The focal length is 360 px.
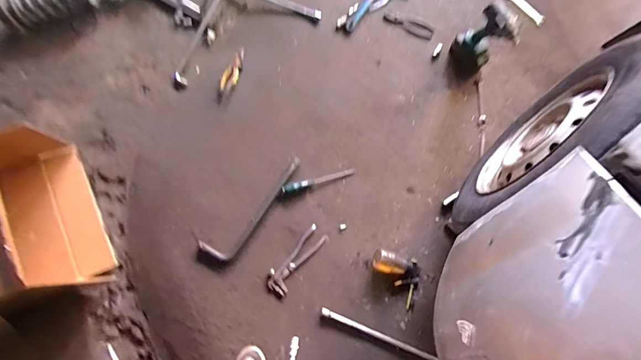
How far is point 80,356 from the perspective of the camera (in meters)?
1.145

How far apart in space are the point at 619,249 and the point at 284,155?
992 mm

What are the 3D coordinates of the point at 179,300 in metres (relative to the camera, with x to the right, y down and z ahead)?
(-0.450, 0.385, 1.159)

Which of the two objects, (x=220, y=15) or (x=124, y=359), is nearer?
(x=124, y=359)

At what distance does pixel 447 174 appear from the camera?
1.287 metres

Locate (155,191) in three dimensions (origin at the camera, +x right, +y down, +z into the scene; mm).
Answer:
(-586, 40, 1285)

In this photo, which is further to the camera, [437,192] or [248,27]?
[248,27]

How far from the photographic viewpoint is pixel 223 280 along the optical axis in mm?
1169

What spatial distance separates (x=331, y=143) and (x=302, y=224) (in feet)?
0.993

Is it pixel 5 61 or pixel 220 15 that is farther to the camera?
pixel 220 15

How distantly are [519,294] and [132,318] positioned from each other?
118.5 centimetres

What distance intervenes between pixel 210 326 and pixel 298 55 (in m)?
0.976

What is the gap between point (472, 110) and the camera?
52.65 inches

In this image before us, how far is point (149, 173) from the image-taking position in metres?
1.266

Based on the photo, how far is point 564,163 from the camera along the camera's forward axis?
499mm

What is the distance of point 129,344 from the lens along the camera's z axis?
118.7 cm

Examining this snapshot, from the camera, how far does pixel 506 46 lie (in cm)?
136.2

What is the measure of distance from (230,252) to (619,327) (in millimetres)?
1045

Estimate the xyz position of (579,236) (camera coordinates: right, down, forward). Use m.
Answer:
(0.306, 0.067, 0.428)

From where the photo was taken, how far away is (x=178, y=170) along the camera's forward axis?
4.286ft

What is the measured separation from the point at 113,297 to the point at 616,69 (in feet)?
4.944
